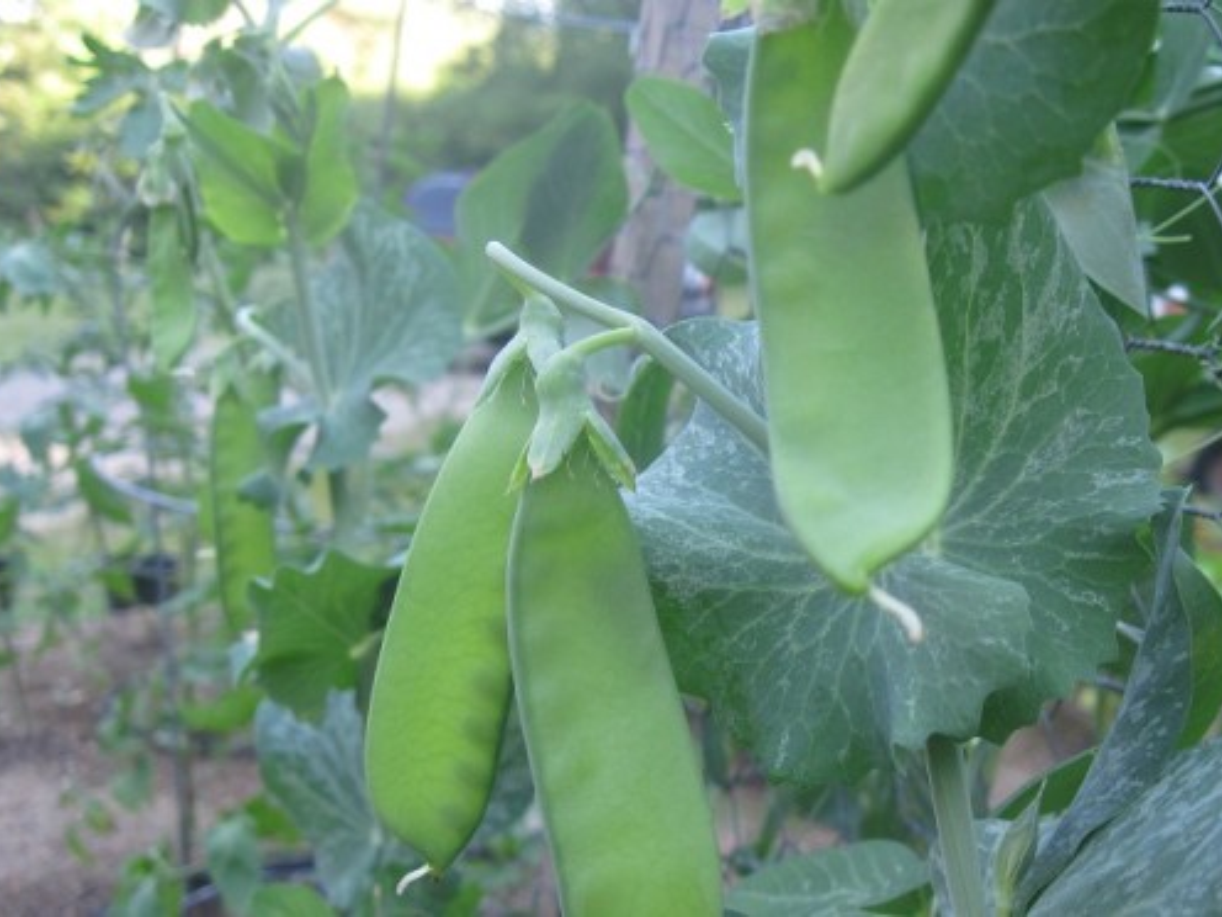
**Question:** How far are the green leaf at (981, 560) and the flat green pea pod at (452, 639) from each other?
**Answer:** About 84 mm.

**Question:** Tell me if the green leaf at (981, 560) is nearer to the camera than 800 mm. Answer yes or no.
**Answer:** Yes

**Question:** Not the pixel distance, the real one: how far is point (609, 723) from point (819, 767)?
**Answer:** ~50 mm

